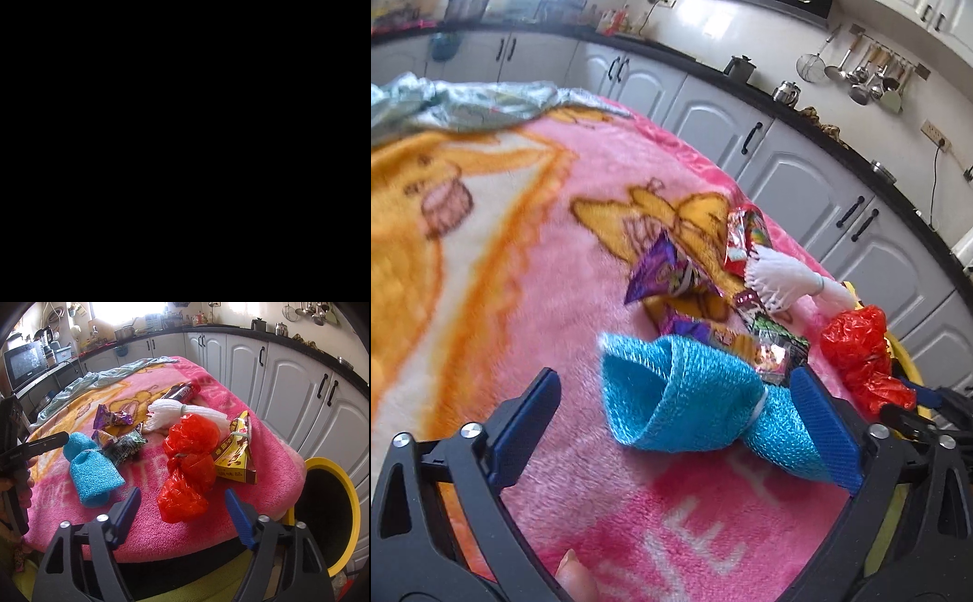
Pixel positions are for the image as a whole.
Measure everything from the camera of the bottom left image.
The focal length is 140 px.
In this picture, how far from the camera is the spot at pixel (248, 543) (mm)? 61 millimeters
How far is the spot at pixel (127, 438) from me, looking through this camera (mm)? 192 millimeters
Depth estimate for the purple wrapper at (111, 418), please. (in mm) 243 millimeters
I need the actual distance from the red plastic bag at (186, 468) to the purple wrapper at (111, 418), not the on-screen one. (in mm) 201 millimeters
Where along the depth axis is the red-brown wrapper at (182, 392), counting from the camera (mm)? 265 millimeters
camera to the dark green wrapper at (127, 447) distance pls
(in mm) 186 millimeters
For this image, is the spot at pixel (233, 511) less than 180 millimeters away from the camera? Yes or no? yes
